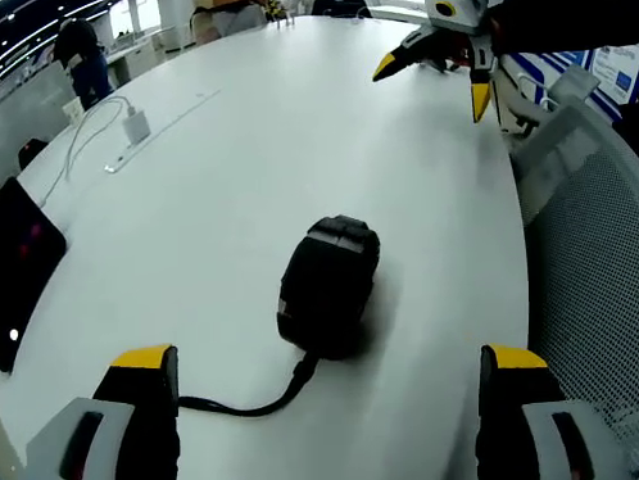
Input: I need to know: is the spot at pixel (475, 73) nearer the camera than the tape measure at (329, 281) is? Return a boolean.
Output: false
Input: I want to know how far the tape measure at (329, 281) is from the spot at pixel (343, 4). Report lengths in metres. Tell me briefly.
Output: ~1.987 meters
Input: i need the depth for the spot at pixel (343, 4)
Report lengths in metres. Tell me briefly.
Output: 1.315 meters or so.
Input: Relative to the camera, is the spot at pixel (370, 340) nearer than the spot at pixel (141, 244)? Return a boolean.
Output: true
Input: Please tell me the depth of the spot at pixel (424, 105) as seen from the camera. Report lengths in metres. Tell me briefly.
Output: Looks like 0.434 meters.
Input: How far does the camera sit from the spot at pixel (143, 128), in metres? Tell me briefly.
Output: Looks like 0.389 meters.
